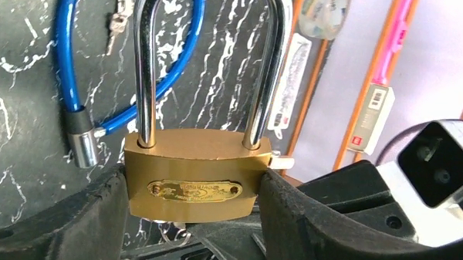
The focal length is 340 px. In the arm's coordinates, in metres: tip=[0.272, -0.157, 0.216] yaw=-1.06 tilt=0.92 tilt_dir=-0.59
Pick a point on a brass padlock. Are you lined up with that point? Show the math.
Brass padlock: pixel (194, 175)
Going straight down, the gripper lands at: (193, 171)
Gap right in the image ≈ -0.012 m
Gap up in the image ≈ 0.009 m
Image right, in the arm's axes = (cos(yaw), sin(yaw)) = (cos(-1.06), sin(-1.06)) = (0.489, -0.872)
Image up, in the arm's axes = (-sin(yaw), cos(yaw)) = (0.872, 0.489)
Move = gap right * image right + gap up * image up = -0.012 * (0.489, -0.872) + 0.009 * (0.872, 0.489) = (0.002, 0.015) m
Goal = tip + move = (0.272, -0.157) + (0.002, 0.015) = (0.274, -0.142) m
Distance to move = sqrt(0.002^2 + 0.015^2) = 0.015 m
Lined up (within 0.02 m)? 0.015 < 0.02, so yes
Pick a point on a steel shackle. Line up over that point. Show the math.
Steel shackle: pixel (210, 21)
Going straight down, the gripper lands at: (193, 171)
Gap right in the image ≈ 0.259 m
Gap up in the image ≈ 0.004 m
Image right, in the arm's axes = (cos(yaw), sin(yaw)) = (cos(-1.06), sin(-1.06)) = (0.489, -0.872)
Image up, in the arm's axes = (-sin(yaw), cos(yaw)) = (0.872, 0.489)
Move = gap right * image right + gap up * image up = 0.259 * (0.489, -0.872) + 0.004 * (0.872, 0.489) = (0.130, -0.224) m
Goal = tip + move = (0.272, -0.157) + (0.130, -0.224) = (0.402, -0.381) m
Distance to move = sqrt(0.130^2 + (-0.224)^2) = 0.259 m
Lined up already (within 0.02 m)? 0.259 >= 0.02, so no
